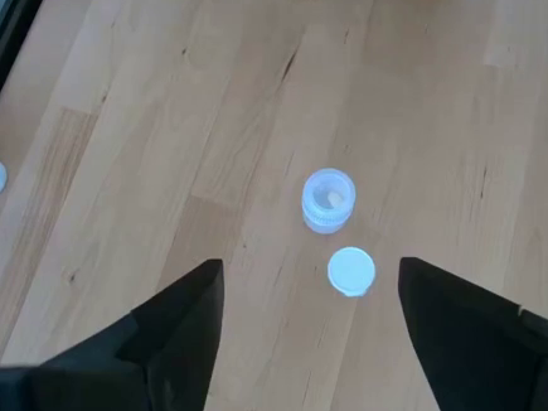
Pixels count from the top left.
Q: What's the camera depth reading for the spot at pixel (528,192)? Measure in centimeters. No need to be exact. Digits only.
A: 29
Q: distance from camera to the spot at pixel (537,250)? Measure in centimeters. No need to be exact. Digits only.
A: 28
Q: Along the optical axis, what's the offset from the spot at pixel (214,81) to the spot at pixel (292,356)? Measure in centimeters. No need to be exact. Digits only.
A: -5
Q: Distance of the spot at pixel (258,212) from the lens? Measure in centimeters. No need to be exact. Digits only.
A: 30
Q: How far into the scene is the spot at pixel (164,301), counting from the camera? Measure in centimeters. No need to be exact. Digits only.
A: 8
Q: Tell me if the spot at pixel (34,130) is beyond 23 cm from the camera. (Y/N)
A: Y
